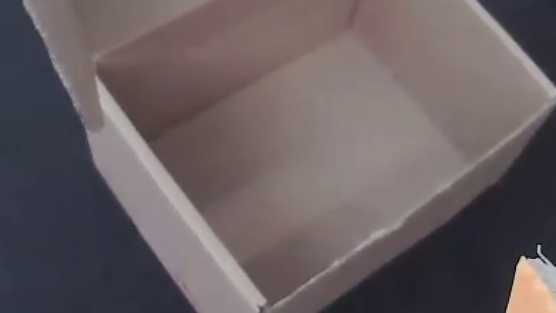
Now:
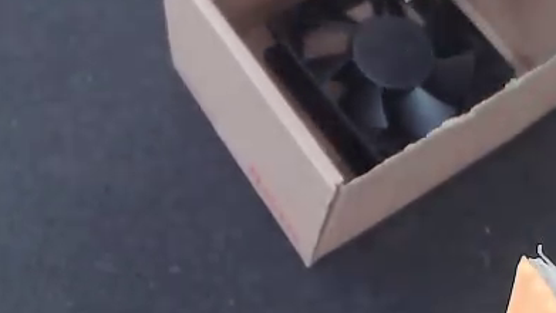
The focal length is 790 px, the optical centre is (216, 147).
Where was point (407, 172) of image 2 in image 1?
[334, 283]
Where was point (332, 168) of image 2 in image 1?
[256, 292]
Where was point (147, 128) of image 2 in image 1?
[71, 233]
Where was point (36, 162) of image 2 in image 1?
out of view
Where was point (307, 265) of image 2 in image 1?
out of view
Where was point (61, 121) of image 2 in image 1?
out of view
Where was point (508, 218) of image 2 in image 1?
[441, 306]
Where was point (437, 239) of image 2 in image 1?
out of view
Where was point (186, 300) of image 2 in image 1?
out of view
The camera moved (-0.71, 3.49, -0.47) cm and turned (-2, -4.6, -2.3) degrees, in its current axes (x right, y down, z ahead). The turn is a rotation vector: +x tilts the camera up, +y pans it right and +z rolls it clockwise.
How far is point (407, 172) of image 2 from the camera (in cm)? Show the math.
Match in image 1: (334, 283)
Lens distortion: small
With the camera's turn undone = (334, 283) rotated by (2, 4.6, 2.3) degrees = (394, 263)
Disparity in y = 263 - 172 = 91 px
Pixels from centre = 263 - 147 = 116 px
Depth = (focal length · move down - pixels from centre · move ahead) / disparity = (790 · 3.49 - 116 · (-0.47)) / 91 = (2757.1 - (-54.52)) / 91 = 2811.62 / 91 = 30.9 cm
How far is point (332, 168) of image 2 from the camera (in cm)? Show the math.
Match in image 1: (256, 292)
Lens distortion: small
With the camera's turn undone = (256, 292) rotated by (2, 4.6, 2.3) degrees = (314, 267)
Disparity in y = 267 - 168 = 99 px
Pixels from centre = 267 - 147 = 120 px
Depth = (focal length · move down - pixels from centre · move ahead) / disparity = (790 · 3.49 - 120 · (-0.47)) / 99 = (2757.1 - (-56.4)) / 99 = 2813.5 / 99 = 28.4 cm
